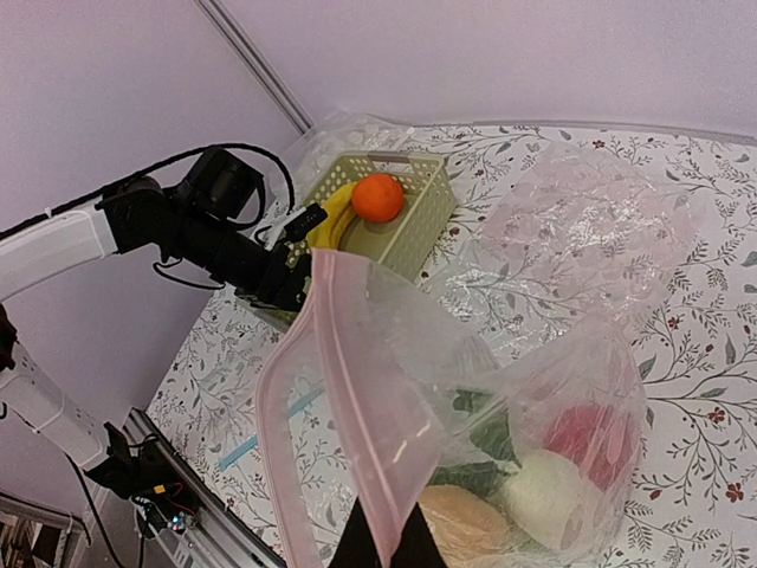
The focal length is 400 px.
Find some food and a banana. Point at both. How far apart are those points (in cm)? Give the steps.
Food: at (376, 195), depth ≈ 56.5 cm
Banana: at (327, 236), depth ≈ 58.3 cm
Offset across the image ≈ 9.1 cm
Depth offset = 58.3 - 56.5 = 1.8 cm
Straight-line distance = √(offset across the image² + depth offset²) = √(9.1² + 1.8²) = 9.3 cm
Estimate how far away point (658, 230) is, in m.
0.392
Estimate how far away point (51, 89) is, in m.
0.464
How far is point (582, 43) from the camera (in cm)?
43.7
